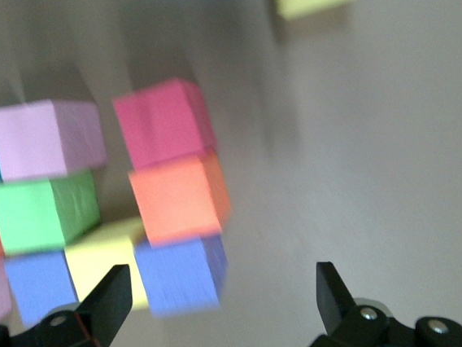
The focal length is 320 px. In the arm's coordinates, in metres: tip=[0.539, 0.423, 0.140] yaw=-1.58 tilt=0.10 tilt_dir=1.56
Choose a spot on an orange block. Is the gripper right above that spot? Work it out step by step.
Orange block: at (182, 196)
Where the gripper would land: (248, 196)
Gap right in the image ≈ -0.046 m
Gap up in the image ≈ 0.017 m
Image right, in the arm's axes = (cos(yaw), sin(yaw)) = (cos(-1.58), sin(-1.58)) = (-0.009, -1.000)
Image up, in the arm's axes = (-sin(yaw), cos(yaw)) = (1.000, -0.009)
Move = gap right × image right + gap up × image up = -0.046 × (-0.009, -1.000) + 0.017 × (1.000, -0.009) = (0.017, 0.046) m
Goal = tip + move = (0.539, 0.423) + (0.017, 0.046) = (0.556, 0.469) m
Length of the move = √(0.017² + 0.046²) = 0.049 m
Lined up (within 0.02 m)? 0.049 ≥ 0.02, so no
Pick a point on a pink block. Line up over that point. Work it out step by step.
Pink block: at (164, 120)
Where the gripper would land: (248, 196)
Gap right in the image ≈ -0.057 m
Gap up in the image ≈ 0.075 m
Image right, in the arm's axes = (cos(yaw), sin(yaw)) = (cos(-1.58), sin(-1.58)) = (-0.009, -1.000)
Image up, in the arm's axes = (-sin(yaw), cos(yaw)) = (1.000, -0.009)
Move = gap right × image right + gap up × image up = -0.057 × (-0.009, -1.000) + 0.075 × (1.000, -0.009) = (0.076, 0.056) m
Goal = tip + move = (0.539, 0.423) + (0.076, 0.056) = (0.615, 0.479) m
Length of the move = √(0.076² + 0.056²) = 0.094 m
Lined up already (within 0.02 m)? 0.094 ≥ 0.02, so no
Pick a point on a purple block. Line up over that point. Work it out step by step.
Purple block: at (45, 138)
Where the gripper would land: (248, 196)
Gap right in the image ≈ -0.158 m
Gap up in the image ≈ 0.063 m
Image right, in the arm's axes = (cos(yaw), sin(yaw)) = (cos(-1.58), sin(-1.58)) = (-0.009, -1.000)
Image up, in the arm's axes = (-sin(yaw), cos(yaw)) = (1.000, -0.009)
Move = gap right × image right + gap up × image up = -0.158 × (-0.009, -1.000) + 0.063 × (1.000, -0.009) = (0.064, 0.157) m
Goal = tip + move = (0.539, 0.423) + (0.064, 0.157) = (0.603, 0.580) m
Length of the move = √(0.064² + 0.157²) = 0.170 m
Lined up already (within 0.02 m)? 0.170 ≥ 0.02, so no
